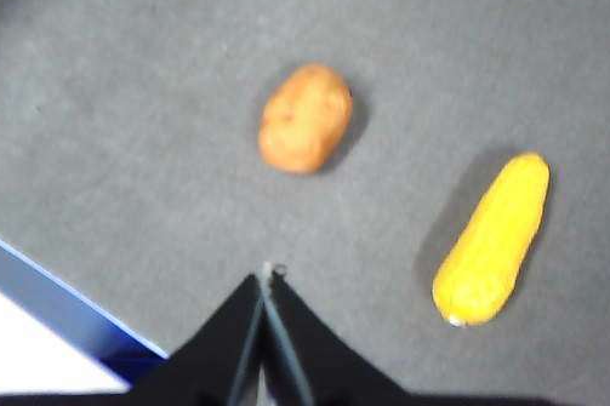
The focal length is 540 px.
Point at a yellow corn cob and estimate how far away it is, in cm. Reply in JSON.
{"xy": [475, 279], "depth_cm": 35.2}
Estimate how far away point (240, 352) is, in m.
0.09
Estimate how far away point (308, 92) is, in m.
0.41
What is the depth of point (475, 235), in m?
0.37
